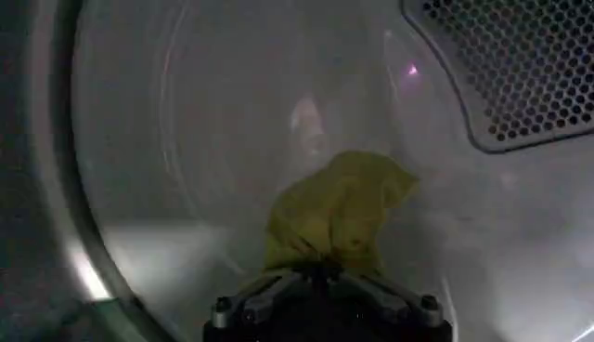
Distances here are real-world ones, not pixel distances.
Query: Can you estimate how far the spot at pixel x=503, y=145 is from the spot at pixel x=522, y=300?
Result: 142 mm
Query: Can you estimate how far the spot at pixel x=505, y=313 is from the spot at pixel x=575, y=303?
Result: 56 mm
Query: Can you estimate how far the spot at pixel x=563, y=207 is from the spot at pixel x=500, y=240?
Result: 58 mm
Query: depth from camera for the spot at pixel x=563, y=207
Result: 269 mm
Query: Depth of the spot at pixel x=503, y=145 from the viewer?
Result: 278 mm
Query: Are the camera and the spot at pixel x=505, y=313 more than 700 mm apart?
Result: no
